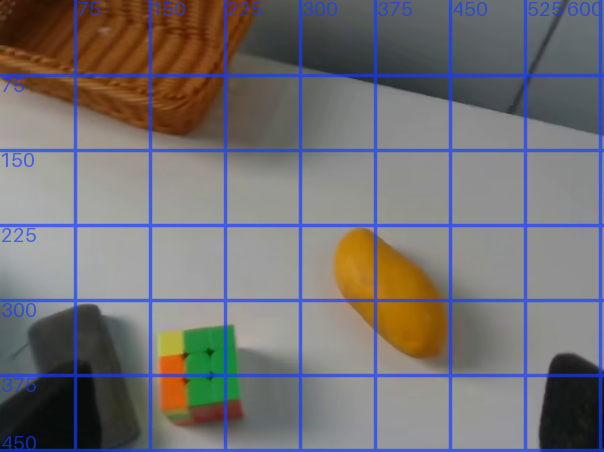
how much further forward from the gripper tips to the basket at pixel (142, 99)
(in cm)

38.4

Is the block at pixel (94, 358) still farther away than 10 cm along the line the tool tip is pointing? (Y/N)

Y

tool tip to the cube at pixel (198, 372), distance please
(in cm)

29.5

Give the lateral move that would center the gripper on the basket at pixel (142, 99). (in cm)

left by 12.4

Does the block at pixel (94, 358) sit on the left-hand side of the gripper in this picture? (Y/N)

Y

